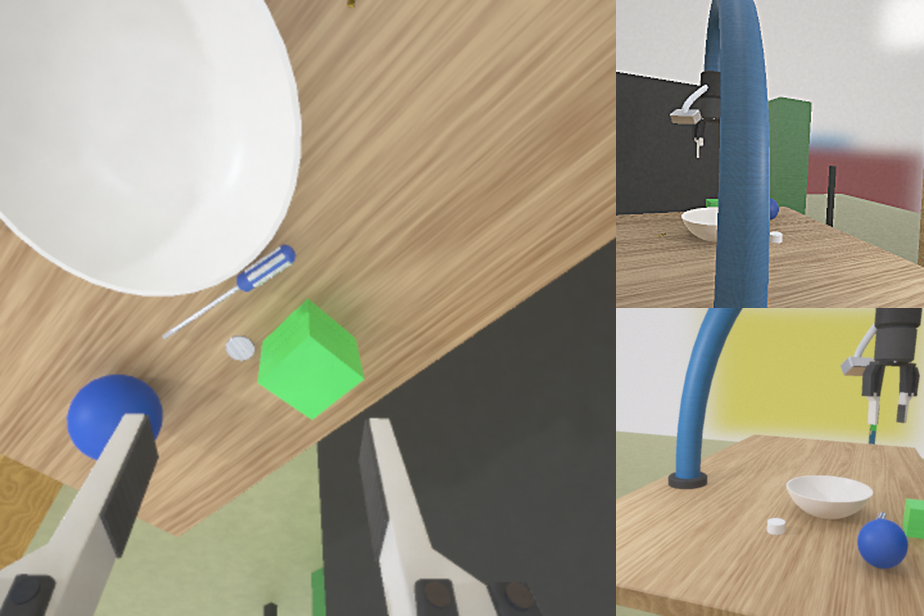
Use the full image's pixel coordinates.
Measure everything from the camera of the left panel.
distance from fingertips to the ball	7.9 in
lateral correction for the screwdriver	left 0.8 in
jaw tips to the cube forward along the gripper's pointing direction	5.1 in
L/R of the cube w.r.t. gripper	right
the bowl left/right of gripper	left
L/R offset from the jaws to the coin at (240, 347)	left 1.3 in
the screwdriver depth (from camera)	10.6 in
